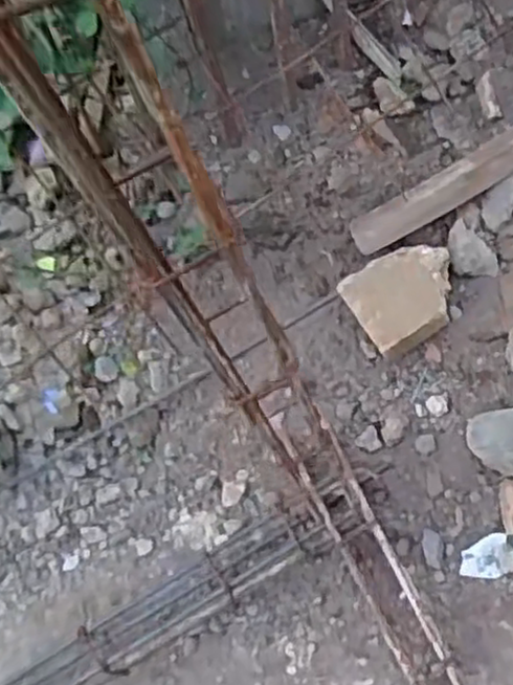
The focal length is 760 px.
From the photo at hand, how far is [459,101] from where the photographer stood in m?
1.349

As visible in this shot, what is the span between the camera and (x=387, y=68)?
4.561 feet

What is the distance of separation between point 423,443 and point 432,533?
0.145 meters

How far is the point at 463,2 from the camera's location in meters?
1.363

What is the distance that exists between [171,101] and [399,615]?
99.6cm

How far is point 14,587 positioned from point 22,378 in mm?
327

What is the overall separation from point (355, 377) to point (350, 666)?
453 millimetres

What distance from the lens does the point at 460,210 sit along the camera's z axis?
1283 mm

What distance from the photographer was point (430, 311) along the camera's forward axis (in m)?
1.238

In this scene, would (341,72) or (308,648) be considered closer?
(308,648)

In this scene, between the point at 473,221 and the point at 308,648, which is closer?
the point at 308,648

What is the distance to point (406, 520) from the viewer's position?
1198 millimetres

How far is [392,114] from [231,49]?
353 mm

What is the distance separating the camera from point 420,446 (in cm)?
124.0

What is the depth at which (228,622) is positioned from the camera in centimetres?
119.9

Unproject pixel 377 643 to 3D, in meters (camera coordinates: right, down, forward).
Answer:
(0.186, 0.447, 1.145)

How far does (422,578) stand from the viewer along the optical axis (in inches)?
45.83

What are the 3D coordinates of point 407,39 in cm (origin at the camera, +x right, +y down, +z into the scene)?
(29.1, -58.5, 139.9)

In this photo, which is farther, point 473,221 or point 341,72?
point 341,72

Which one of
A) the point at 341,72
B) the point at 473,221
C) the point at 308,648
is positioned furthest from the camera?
the point at 341,72

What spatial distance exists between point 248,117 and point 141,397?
53.6 cm

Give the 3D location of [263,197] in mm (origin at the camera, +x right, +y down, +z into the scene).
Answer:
(18, -262, 1364)

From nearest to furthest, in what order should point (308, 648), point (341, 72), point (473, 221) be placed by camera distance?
point (308, 648) < point (473, 221) < point (341, 72)
